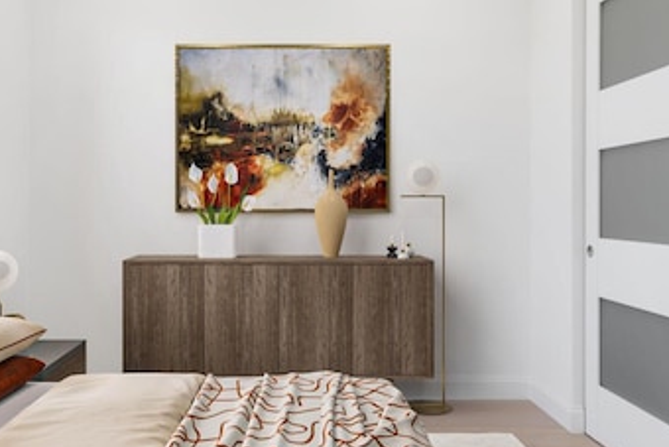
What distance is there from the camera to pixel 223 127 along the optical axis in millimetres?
4379

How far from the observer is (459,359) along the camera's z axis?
453 centimetres

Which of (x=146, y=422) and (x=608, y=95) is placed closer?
(x=146, y=422)

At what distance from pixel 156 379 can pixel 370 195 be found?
225 cm

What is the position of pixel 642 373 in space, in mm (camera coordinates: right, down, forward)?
(1315, 641, 3323)

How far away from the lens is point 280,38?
4.42 m

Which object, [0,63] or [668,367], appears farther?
[0,63]

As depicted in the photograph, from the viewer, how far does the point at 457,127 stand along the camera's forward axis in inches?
177

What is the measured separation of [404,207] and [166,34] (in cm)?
175

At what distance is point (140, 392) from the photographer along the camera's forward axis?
7.37 feet

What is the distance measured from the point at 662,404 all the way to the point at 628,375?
1.04 feet

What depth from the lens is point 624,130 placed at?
345cm

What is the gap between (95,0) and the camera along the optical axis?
4.33 metres

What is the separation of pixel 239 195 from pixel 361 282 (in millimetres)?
848

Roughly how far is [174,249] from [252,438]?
2.61m

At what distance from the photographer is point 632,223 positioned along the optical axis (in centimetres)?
341

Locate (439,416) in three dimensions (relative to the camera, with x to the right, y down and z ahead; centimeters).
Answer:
(57, 105, 415)

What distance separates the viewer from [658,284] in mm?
3151

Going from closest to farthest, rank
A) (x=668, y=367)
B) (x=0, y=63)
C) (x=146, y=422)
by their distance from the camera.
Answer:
(x=146, y=422) < (x=668, y=367) < (x=0, y=63)

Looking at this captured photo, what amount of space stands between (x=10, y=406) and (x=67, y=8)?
110 inches

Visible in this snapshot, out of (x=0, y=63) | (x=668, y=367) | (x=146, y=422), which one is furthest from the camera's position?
(x=0, y=63)

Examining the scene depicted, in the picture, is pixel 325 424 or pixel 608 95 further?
pixel 608 95

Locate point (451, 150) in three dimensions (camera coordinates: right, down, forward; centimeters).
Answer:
(69, -43, 451)
